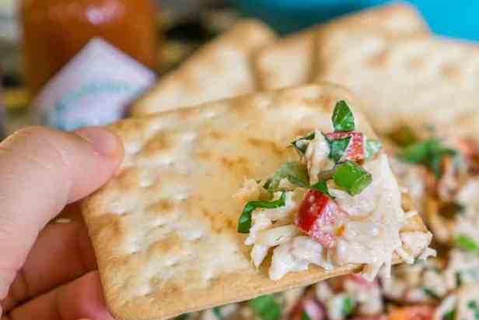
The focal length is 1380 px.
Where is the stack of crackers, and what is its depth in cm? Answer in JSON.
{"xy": [358, 65], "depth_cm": 49.9}
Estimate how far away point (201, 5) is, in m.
0.63
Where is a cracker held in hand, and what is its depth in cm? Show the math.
Location: (209, 199)
Opposite edges: (99, 265), (363, 120)
Apparent span = √((363 − 99)² + (265 − 120)²) = 301 px
Actual span ≈ 8.1 cm
Distance = focal length × actual span ÷ apparent span = 1380 × 8.1 ÷ 301 = 37.1 cm
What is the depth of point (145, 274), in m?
0.36
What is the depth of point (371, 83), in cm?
49.7
